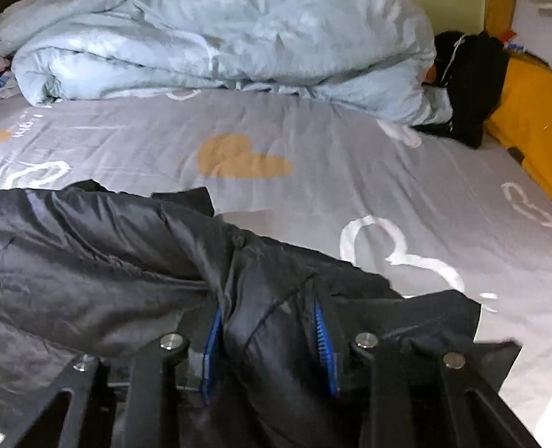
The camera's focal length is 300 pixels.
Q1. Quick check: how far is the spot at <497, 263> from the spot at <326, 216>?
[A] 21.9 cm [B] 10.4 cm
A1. A

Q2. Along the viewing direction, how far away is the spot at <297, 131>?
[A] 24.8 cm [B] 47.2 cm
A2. B

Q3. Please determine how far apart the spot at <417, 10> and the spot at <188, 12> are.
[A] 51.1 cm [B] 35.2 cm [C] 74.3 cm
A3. A

